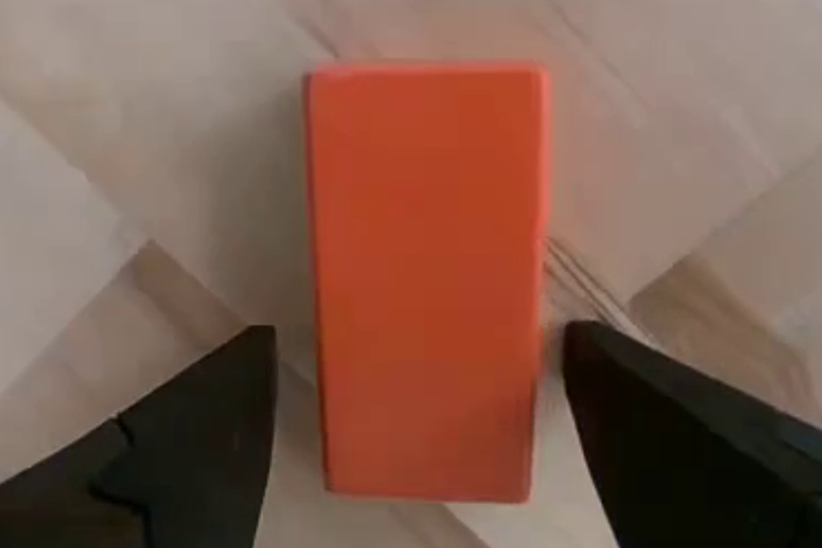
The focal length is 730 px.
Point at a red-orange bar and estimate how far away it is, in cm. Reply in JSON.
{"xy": [424, 130], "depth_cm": 7.7}
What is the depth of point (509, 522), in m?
0.10
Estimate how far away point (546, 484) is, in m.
0.10
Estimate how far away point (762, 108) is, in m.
0.08
